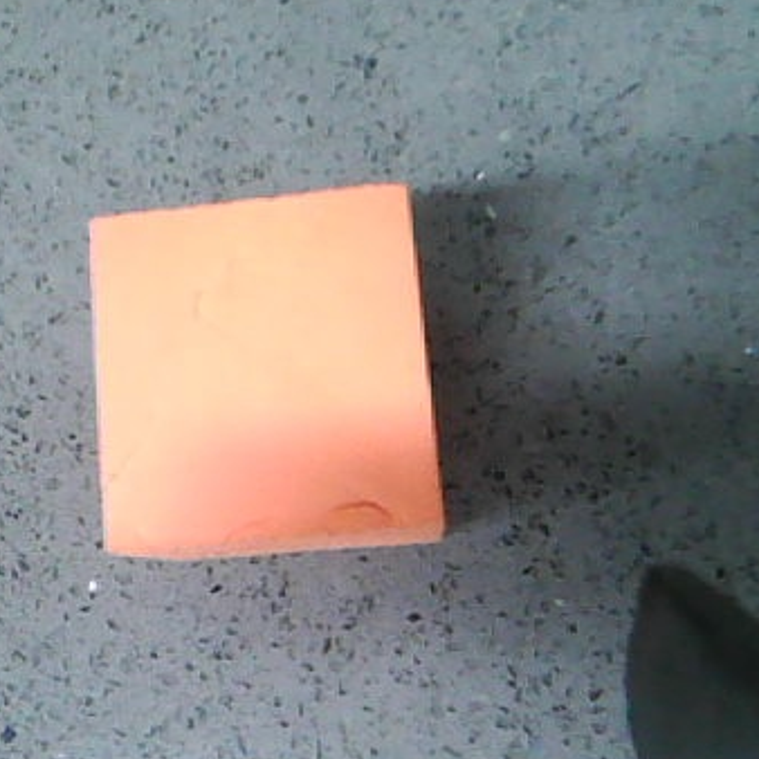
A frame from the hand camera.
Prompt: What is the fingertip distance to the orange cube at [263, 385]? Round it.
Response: It's 0.08 m.

